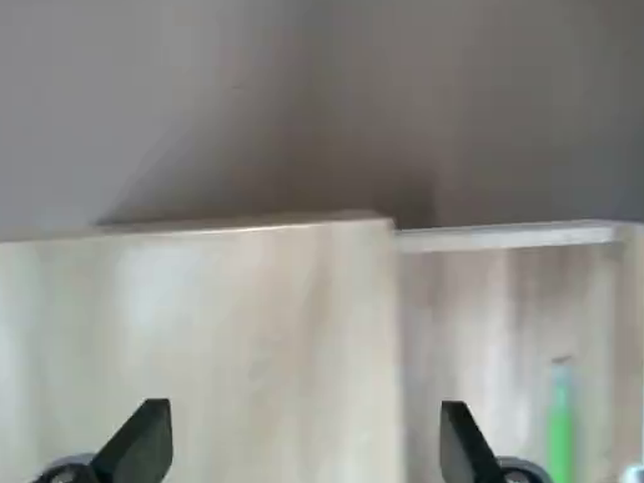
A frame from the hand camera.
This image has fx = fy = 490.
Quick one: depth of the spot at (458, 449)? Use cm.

11.5 cm

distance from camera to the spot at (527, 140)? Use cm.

43.8 cm

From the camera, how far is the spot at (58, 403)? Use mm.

262 mm

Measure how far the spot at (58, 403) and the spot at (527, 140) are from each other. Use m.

0.415 m

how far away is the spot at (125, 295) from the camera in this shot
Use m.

0.259 m

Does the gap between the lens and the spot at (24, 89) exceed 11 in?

Yes

